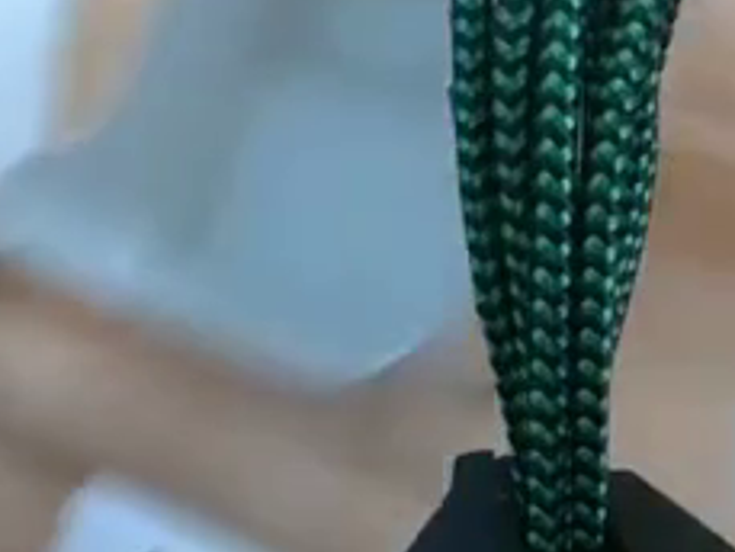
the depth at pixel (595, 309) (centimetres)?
9.0 centimetres
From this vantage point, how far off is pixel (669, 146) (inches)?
11.3 inches
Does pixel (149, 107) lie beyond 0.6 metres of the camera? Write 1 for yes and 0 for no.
0
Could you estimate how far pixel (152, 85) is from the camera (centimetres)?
31.4 centimetres
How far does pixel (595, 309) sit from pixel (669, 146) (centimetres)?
21.2 centimetres
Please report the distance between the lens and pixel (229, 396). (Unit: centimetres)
33.3 centimetres
